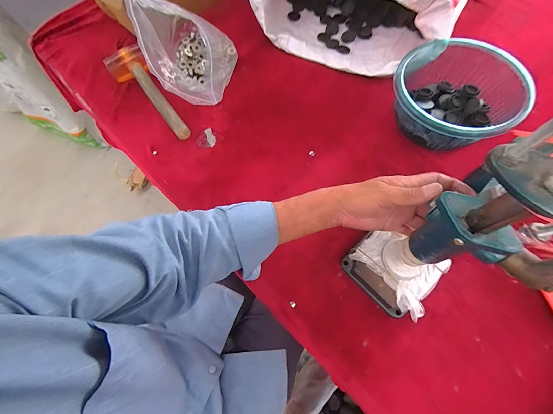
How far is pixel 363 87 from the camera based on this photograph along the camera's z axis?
1.782ft

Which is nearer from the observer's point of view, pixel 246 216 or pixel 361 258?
pixel 246 216

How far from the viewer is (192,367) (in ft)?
1.320

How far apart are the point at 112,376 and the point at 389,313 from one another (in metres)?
0.352

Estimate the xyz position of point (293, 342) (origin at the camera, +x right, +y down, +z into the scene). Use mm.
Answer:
(32, 248, 453)

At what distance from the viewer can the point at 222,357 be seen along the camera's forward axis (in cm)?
44.5

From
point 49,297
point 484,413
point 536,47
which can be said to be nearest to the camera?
point 49,297

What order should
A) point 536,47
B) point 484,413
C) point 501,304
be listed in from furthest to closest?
point 536,47, point 501,304, point 484,413

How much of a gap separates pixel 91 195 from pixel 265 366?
147.4cm

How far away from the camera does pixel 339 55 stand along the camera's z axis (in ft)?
1.886

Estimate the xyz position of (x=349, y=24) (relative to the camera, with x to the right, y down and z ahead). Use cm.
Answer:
(17.9, -45.1, 61.0)

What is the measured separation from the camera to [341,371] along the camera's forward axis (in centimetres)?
35.5

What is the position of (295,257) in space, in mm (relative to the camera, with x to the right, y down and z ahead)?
(32, 86, 424)

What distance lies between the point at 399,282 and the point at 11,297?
417 millimetres

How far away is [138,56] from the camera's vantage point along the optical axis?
1.882 ft

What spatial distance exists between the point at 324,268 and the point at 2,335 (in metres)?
0.361

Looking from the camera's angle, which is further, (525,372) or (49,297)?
(525,372)

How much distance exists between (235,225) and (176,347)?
10.23 inches

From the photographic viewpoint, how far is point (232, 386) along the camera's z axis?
425 millimetres

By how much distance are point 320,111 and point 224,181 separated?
252 mm

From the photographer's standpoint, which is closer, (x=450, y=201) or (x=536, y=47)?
(x=450, y=201)

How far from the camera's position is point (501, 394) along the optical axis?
13.20 inches

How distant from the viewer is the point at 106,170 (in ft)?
4.587
